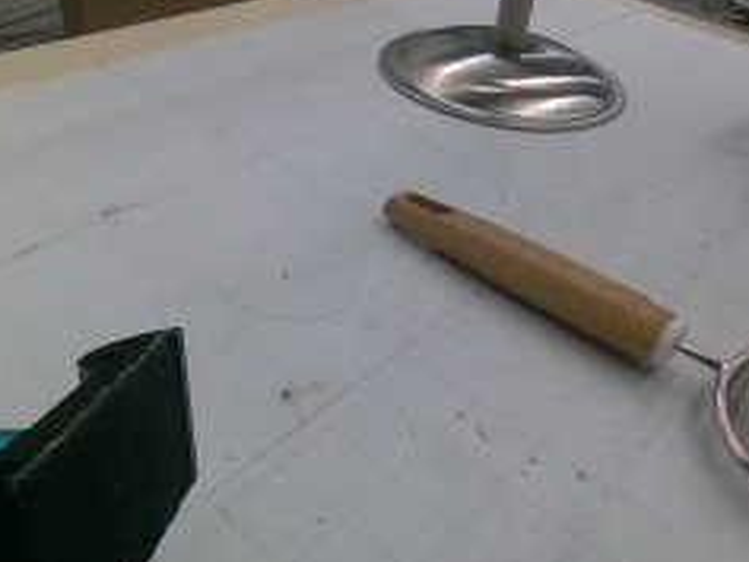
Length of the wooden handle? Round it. 12 cm.
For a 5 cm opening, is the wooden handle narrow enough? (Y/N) Y.
